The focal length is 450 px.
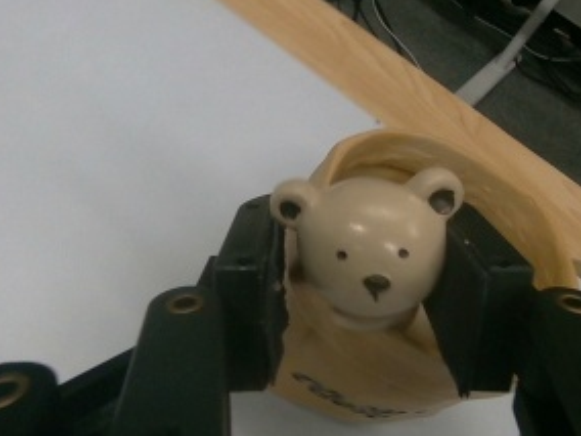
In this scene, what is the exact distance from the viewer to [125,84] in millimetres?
217

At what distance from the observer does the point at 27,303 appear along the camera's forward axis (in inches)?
6.11

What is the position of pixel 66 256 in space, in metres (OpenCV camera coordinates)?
(-0.082, 0.014, 0.167)

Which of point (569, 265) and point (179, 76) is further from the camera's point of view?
point (179, 76)

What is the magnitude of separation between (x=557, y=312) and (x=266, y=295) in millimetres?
44

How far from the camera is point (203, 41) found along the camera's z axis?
0.247 meters

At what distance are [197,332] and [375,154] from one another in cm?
6.5

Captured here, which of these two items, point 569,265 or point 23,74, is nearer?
point 569,265

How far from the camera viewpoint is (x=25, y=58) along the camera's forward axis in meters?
0.211

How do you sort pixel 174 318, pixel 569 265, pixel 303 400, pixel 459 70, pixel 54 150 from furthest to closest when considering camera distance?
pixel 459 70 > pixel 54 150 > pixel 303 400 > pixel 569 265 > pixel 174 318

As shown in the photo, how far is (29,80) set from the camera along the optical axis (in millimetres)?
204

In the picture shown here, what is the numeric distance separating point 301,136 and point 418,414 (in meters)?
0.146

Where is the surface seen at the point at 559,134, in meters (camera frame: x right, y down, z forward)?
(0.865, -0.270, 1.383)

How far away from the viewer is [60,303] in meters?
0.157

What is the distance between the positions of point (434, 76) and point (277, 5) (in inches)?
47.48

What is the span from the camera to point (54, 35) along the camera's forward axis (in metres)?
0.222

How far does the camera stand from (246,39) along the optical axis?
25.7 cm

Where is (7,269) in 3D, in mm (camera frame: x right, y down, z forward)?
(-99, 18, 159)

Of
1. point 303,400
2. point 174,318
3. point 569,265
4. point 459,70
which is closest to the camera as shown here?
point 174,318

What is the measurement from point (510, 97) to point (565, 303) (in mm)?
1572

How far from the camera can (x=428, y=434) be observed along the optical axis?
0.162 metres

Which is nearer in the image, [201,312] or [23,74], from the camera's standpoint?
[201,312]

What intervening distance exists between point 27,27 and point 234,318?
0.725 ft
